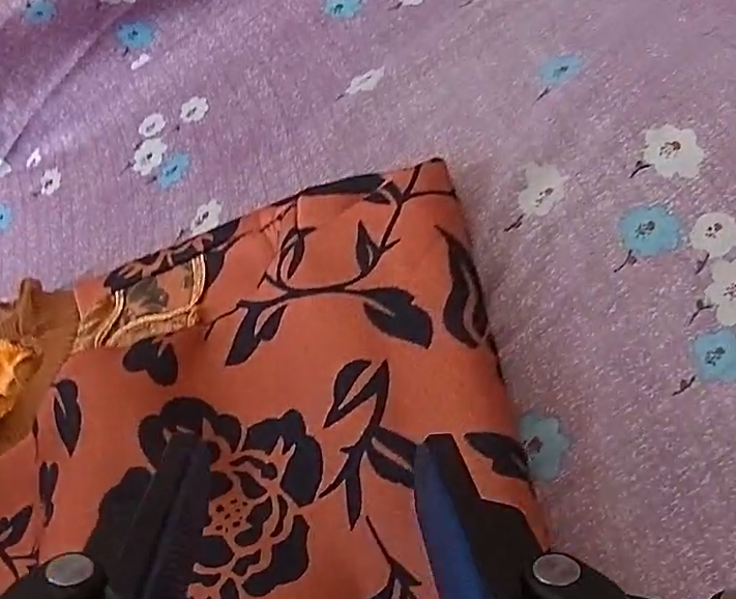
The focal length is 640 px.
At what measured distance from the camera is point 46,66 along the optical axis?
1.290ft

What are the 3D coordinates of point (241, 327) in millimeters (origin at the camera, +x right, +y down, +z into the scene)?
(-46, 11, 230)

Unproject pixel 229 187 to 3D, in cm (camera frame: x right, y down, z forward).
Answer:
(-6.6, -5.4, 29.6)

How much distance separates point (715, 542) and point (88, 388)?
20.5cm

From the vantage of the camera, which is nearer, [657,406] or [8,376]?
[657,406]

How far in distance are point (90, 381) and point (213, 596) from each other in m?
0.09

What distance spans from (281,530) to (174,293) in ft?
0.40

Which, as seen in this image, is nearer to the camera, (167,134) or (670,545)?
(670,545)

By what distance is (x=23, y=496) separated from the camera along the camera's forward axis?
0.23 metres

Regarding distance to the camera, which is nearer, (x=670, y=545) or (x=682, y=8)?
(x=670, y=545)

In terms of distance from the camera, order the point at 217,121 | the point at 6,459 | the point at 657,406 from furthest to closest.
1. the point at 217,121
2. the point at 6,459
3. the point at 657,406

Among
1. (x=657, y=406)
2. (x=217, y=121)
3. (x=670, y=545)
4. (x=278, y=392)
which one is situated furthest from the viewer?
(x=217, y=121)

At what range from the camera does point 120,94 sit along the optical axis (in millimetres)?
374

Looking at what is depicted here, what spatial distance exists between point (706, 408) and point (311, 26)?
0.29 m

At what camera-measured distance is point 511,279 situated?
0.686 ft

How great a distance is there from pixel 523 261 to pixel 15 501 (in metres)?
0.22

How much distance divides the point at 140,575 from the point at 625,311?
0.531ft

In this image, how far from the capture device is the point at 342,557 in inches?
6.58

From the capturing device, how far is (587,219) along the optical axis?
210mm

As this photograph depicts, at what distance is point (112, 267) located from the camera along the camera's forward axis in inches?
11.75

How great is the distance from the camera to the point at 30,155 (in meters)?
0.40

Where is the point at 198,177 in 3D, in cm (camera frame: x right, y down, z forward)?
(-8.6, -6.2, 31.0)

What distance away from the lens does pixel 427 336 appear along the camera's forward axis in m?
0.19
